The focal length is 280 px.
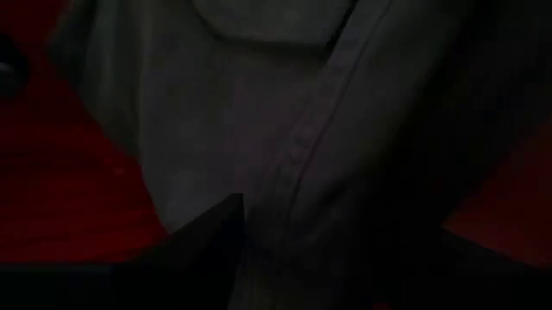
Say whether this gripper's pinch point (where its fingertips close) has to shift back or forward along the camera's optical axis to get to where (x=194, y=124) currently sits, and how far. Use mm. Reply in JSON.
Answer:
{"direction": "forward", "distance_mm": 33}

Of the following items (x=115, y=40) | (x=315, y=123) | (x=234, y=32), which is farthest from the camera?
(x=115, y=40)

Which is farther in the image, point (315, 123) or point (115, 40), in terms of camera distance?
point (115, 40)

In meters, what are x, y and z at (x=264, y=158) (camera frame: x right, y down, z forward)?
(-0.005, 0.001, 0.110)

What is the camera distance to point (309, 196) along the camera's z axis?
0.267 feet

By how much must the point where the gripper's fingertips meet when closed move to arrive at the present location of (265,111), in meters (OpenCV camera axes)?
(-0.015, -0.036, 0.003)

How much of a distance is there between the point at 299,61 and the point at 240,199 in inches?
2.12

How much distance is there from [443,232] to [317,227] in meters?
0.03

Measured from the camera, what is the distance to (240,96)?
0.12m

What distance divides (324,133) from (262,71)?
48 millimetres

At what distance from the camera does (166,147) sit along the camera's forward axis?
15.2cm

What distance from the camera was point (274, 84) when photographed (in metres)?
0.11

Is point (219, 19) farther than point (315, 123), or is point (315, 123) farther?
point (219, 19)

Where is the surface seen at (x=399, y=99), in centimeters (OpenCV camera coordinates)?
(3.5, -1.6, 8.1)

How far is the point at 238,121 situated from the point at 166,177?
0.06 metres

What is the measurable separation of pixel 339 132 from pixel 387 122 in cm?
1.5

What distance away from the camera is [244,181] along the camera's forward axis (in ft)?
0.38

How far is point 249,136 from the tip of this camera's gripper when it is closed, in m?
0.04

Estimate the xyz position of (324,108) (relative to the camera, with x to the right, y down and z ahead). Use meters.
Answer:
(0.014, -0.014, 0.082)

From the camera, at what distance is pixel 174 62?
155mm

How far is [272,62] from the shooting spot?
0.11 m

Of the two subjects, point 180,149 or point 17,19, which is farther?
point 17,19

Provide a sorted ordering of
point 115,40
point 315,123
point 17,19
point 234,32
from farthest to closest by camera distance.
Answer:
point 17,19
point 115,40
point 234,32
point 315,123

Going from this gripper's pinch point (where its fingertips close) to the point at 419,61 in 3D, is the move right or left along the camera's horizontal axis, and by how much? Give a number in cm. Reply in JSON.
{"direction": "right", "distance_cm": 3.0}

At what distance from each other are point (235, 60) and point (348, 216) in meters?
0.09

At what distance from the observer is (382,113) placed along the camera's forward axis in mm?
80

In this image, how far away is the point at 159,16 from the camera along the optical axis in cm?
15.6
